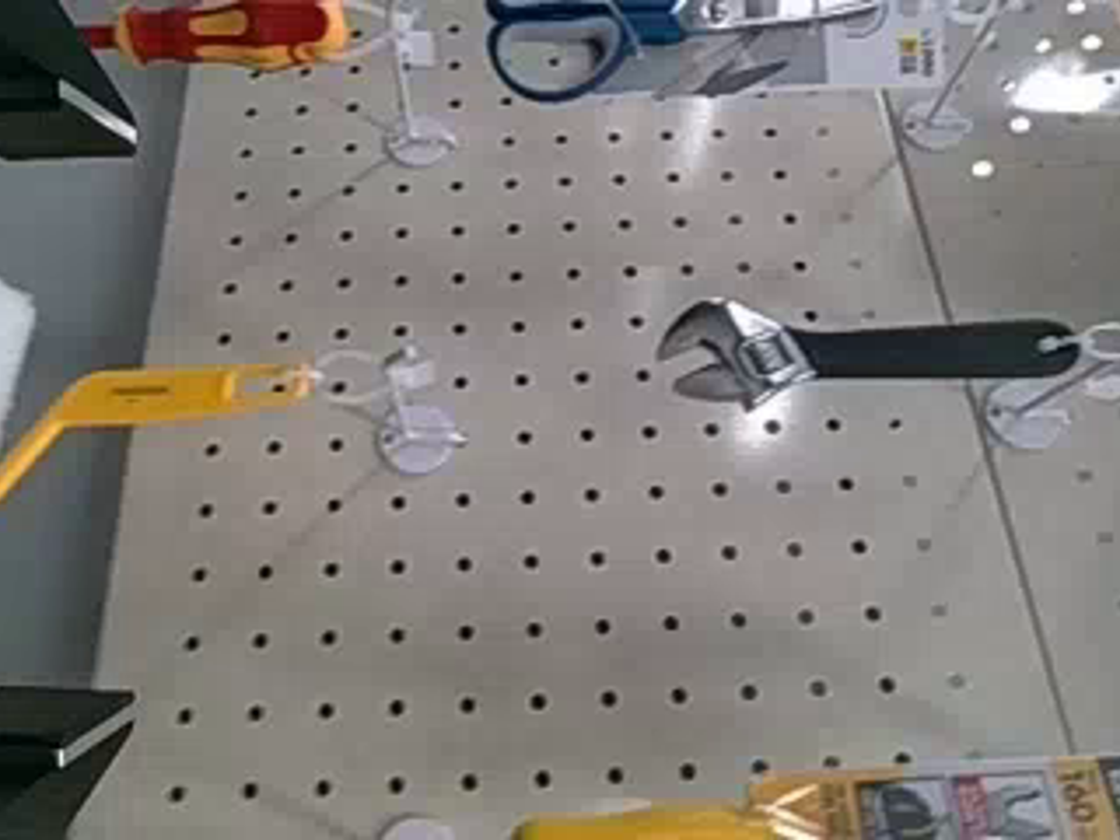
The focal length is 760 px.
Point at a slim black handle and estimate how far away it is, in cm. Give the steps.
Pixel: (953, 351)
Opposite edges: (803, 348), (1076, 348)
Size in pixels = 1076 − 803 = 273 px
True size ≈ 9.9 cm
Depth = focal length × true size ÷ size in pixels = 760 × 9.9 ÷ 273 = 27.6 cm
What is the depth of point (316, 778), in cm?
29.9
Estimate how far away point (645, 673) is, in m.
0.31
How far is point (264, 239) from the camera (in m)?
0.39
